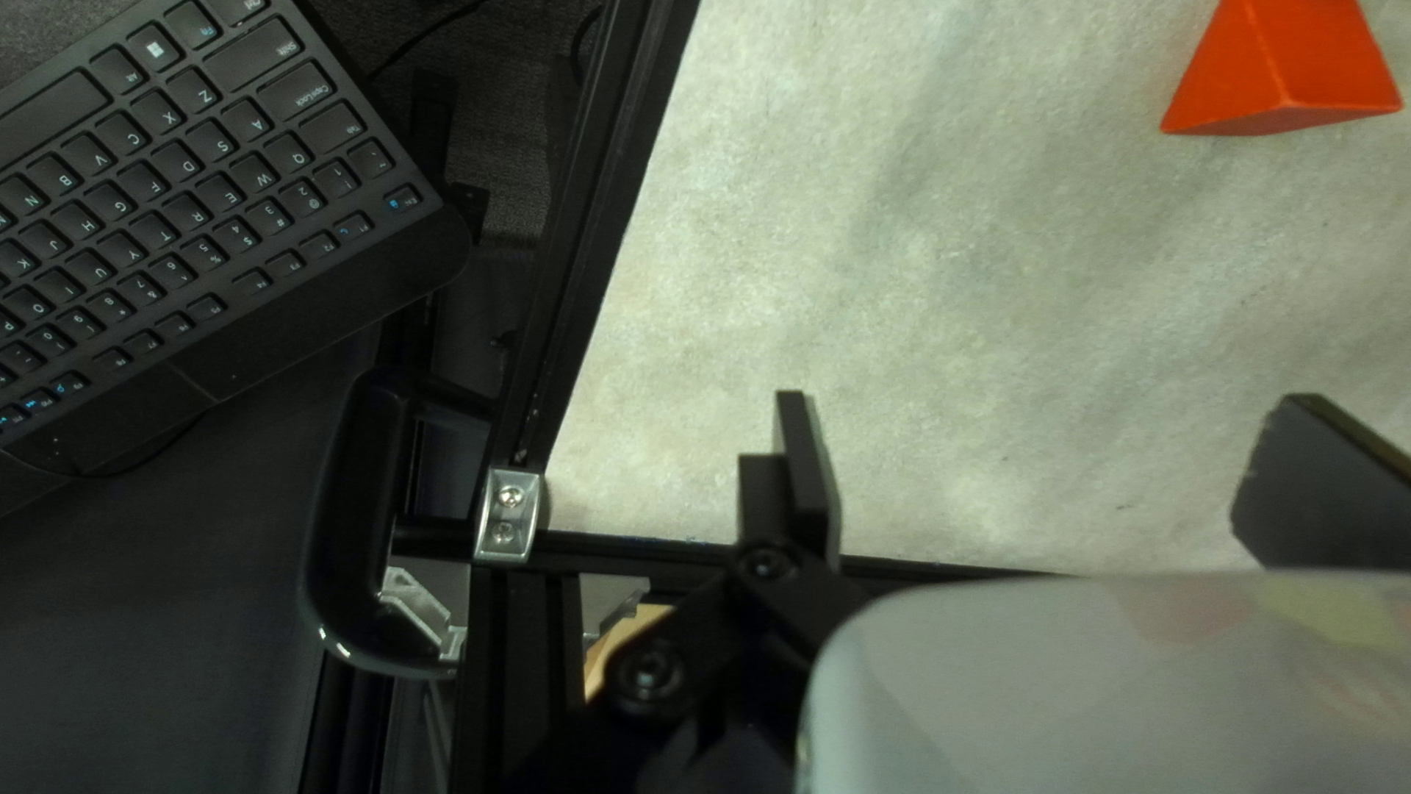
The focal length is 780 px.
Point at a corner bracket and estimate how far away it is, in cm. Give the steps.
Position in the image: (508, 514)
Endpoints: (501, 562), (515, 470)
Apparent size = sqrt((515 - 501)**2 + (562 - 470)**2) = 93 px
Real size ~ 3.4 cm
Distance = focal length * real size / apparent size = 780 * 3.4 / 93 = 28.5 cm
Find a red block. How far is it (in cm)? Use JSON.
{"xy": [1279, 66], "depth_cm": 20.2}
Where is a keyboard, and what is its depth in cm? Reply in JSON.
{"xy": [192, 220], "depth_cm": 36.0}
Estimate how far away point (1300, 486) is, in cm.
13.5
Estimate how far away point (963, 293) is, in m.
0.27
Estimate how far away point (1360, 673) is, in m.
0.07
